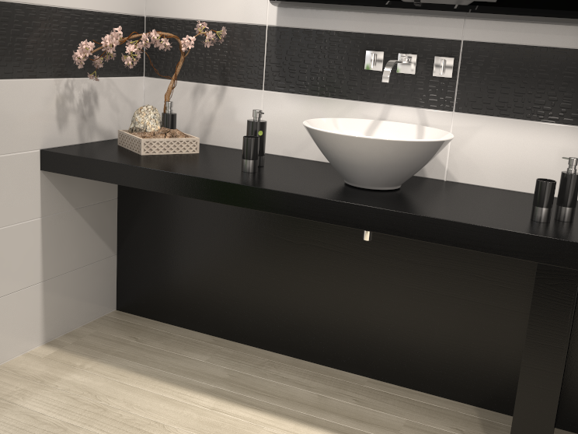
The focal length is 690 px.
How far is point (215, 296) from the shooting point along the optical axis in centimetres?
316

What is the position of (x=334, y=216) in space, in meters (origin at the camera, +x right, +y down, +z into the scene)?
(0.15, 0.00, 2.30)

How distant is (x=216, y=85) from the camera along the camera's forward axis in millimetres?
3154

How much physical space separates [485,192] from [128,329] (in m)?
1.73

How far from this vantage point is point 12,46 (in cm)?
260

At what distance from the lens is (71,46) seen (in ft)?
9.38

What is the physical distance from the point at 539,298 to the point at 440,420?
777 millimetres

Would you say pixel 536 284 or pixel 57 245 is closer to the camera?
pixel 536 284

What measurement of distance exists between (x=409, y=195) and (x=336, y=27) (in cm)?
85

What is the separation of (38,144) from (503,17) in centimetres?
186

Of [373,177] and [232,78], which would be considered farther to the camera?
[232,78]

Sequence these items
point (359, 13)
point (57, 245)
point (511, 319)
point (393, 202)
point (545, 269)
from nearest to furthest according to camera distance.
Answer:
point (545, 269) → point (393, 202) → point (511, 319) → point (359, 13) → point (57, 245)

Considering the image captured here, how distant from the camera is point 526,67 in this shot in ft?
8.37

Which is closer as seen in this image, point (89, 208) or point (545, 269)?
point (545, 269)

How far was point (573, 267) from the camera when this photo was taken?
6.52 feet

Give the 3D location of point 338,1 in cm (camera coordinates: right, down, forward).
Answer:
(19, -84, 268)

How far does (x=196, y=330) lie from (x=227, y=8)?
147cm

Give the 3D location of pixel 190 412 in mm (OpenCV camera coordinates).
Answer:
(-358, 715, 2558)

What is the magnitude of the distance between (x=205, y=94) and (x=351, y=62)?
0.73m

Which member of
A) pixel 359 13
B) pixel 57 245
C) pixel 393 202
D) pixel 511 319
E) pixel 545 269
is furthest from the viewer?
pixel 57 245

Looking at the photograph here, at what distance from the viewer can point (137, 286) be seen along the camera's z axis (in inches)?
132

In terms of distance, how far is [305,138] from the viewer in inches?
118

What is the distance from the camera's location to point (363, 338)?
113 inches
